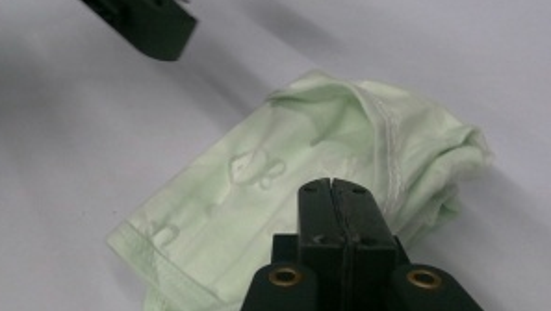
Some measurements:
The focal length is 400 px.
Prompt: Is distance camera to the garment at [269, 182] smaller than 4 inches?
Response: No

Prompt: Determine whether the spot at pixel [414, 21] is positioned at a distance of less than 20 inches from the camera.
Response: Yes

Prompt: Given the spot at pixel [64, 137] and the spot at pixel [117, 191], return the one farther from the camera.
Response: The spot at pixel [64, 137]

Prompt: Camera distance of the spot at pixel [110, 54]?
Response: 11.2 inches

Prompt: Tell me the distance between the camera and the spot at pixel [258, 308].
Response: 2.3 inches

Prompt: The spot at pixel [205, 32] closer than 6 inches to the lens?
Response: No

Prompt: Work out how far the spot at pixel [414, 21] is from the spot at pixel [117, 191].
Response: 7.6 inches

